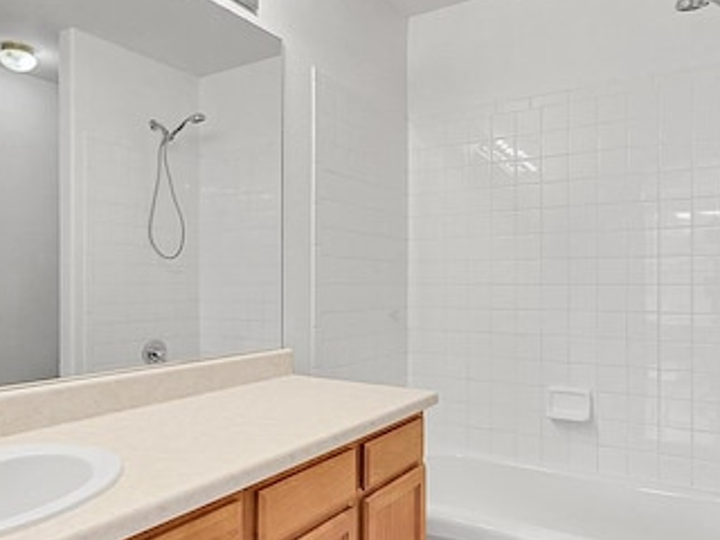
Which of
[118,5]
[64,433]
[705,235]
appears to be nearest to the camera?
[64,433]

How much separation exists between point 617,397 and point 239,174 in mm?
1786

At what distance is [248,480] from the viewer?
1.02 meters

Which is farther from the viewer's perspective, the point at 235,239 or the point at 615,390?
the point at 615,390

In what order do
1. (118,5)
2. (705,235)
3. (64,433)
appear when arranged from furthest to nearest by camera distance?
(705,235)
(118,5)
(64,433)

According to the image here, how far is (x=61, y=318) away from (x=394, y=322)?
5.69 feet

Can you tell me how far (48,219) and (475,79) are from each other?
214 centimetres

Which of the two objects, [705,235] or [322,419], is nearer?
[322,419]

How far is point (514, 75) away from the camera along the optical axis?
9.17ft

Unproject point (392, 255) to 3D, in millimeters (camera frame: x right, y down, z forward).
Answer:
(147, -66, 2880)

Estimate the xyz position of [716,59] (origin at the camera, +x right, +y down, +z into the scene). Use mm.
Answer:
(1366, -808, 2392)

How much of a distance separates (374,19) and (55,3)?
1.66m

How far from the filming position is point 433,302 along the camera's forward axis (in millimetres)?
2963

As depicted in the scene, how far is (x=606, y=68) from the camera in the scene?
8.48ft

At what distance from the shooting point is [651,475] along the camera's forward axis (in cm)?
243

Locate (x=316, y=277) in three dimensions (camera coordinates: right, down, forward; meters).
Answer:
(-0.18, 0.03, 2.28)

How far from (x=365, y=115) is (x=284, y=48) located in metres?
0.60

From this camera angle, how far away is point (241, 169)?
1.96 metres

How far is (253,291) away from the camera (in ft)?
6.53

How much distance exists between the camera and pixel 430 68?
3008 mm

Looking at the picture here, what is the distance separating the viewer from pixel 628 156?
99.9 inches

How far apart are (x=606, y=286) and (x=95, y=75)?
2.09 m

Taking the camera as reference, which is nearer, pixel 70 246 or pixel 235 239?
pixel 70 246
